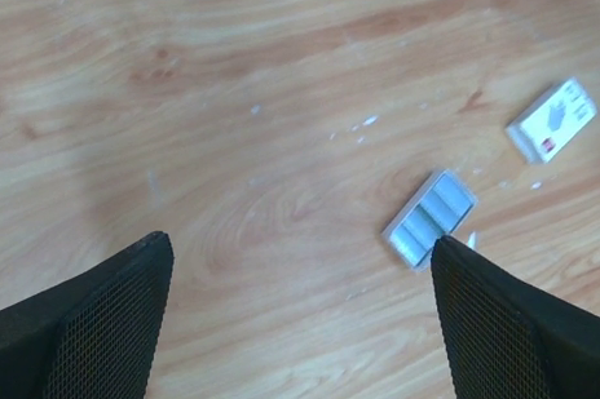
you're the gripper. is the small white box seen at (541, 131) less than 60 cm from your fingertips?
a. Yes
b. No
a
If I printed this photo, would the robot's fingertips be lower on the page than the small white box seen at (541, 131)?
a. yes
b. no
a
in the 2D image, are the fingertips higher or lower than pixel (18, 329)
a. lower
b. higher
b
